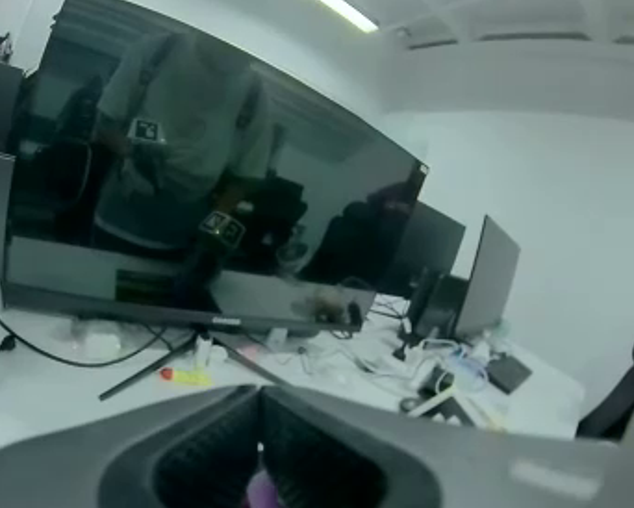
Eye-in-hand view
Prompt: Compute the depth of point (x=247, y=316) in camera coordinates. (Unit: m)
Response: 0.422 meters, roughly.

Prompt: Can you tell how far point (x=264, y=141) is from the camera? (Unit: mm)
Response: I'd estimate 337 millimeters.

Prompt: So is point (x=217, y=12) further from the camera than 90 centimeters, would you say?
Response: yes

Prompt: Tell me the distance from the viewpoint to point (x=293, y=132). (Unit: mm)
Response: The camera is 357 millimeters from point (x=293, y=132).

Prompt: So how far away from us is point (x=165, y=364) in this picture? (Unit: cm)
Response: 38.2 centimeters or so.

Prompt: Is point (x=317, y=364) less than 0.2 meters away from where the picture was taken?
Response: no

